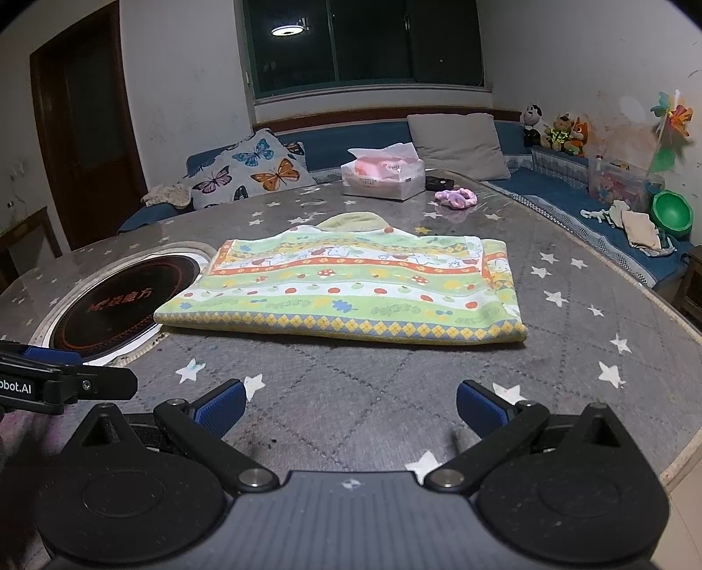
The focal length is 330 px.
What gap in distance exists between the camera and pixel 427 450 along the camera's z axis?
0.16 m

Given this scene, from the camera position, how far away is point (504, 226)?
0.38 m

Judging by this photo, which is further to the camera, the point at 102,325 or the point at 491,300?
the point at 102,325

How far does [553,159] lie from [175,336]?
7.171ft

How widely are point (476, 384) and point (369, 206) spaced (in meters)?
0.41

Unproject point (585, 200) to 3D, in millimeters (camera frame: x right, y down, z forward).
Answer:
(1222, -541, 1318)

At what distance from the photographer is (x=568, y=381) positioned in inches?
6.92

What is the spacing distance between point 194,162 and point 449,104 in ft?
6.67

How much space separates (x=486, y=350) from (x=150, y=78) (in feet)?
7.53

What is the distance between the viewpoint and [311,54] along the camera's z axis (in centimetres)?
204.6

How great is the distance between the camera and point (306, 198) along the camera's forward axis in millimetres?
565

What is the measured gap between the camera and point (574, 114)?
4.831ft

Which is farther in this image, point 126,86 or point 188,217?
point 126,86

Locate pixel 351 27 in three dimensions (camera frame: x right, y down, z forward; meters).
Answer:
(0.008, -2.252, 1.952)

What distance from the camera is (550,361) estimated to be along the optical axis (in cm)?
19.2

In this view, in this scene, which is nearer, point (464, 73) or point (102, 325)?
point (102, 325)

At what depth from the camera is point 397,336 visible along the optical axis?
219 mm
